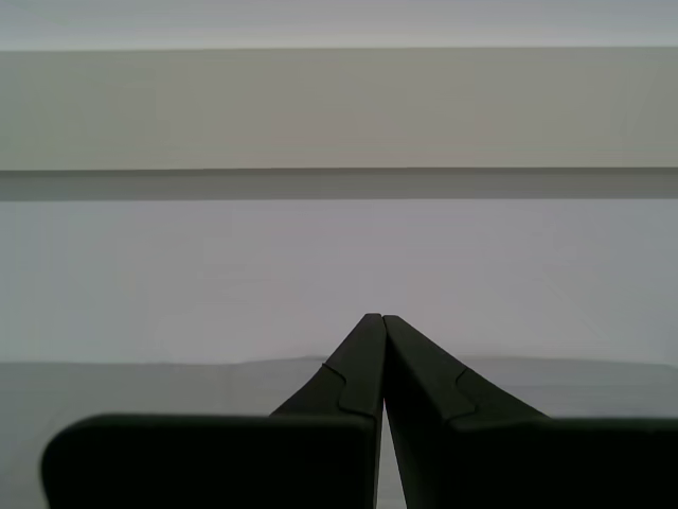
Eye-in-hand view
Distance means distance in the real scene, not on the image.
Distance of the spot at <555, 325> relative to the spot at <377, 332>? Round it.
52 centimeters
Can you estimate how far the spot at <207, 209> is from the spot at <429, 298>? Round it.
30 centimeters
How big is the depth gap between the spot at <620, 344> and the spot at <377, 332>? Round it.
44 centimeters
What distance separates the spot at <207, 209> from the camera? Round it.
49 centimeters
